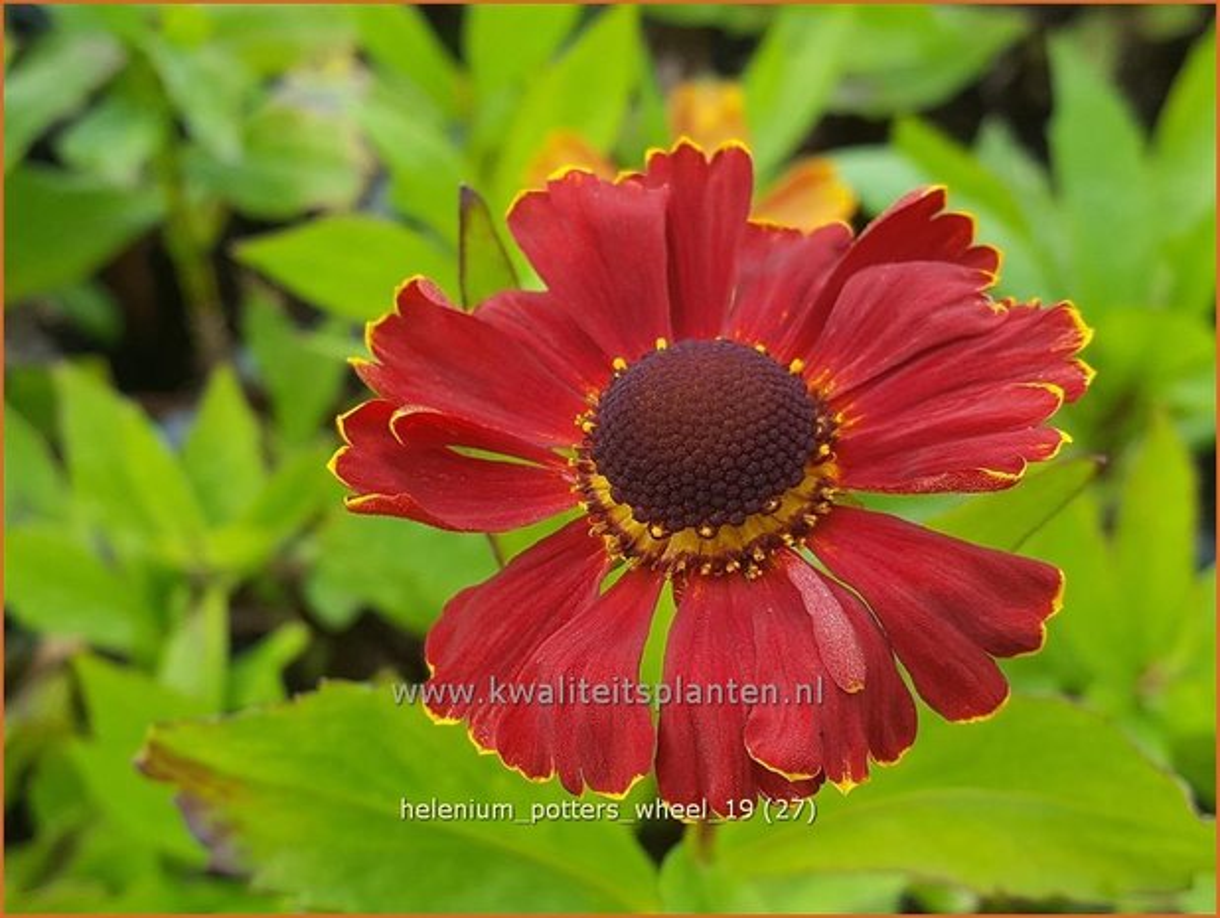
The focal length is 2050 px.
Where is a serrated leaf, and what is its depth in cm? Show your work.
Pixel: (999, 812)
Edge pixels: (672, 855), (1189, 804)
Span in pixels = √((1189 - 672)² + (855 - 804)²) = 520 px
Actual span ≈ 4.3 cm
Depth = focal length · actual span / span in pixels = 2050 · 4.3 / 520 = 17.0 cm
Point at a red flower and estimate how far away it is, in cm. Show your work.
Pixel: (719, 476)
Edge pixels: (352, 488), (1063, 441)
Span in pixels = √((1063 - 352)² + (488 - 441)²) = 713 px
Actual span ≈ 5.0 cm
Depth = focal length · actual span / span in pixels = 2050 · 5.0 / 713 = 14.4 cm
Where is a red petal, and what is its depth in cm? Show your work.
Pixel: (966, 407)
Edge pixels: (841, 480), (1086, 342)
Span in pixels = √((1086 - 841)² + (480 - 342)²) = 281 px
Actual span ≈ 2.0 cm
Depth = focal length · actual span / span in pixels = 2050 · 2.0 / 281 = 14.6 cm
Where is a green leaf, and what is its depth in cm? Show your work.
Pixel: (356, 798)
Edge pixels: (147, 747), (652, 885)
Span in pixels = √((652 - 147)² + (885 - 747)²) = 524 px
Actual span ≈ 4.3 cm
Depth = focal length · actual span / span in pixels = 2050 · 4.3 / 524 = 16.8 cm
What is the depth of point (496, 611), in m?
0.14
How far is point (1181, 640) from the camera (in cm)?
21.1
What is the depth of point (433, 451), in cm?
14.5
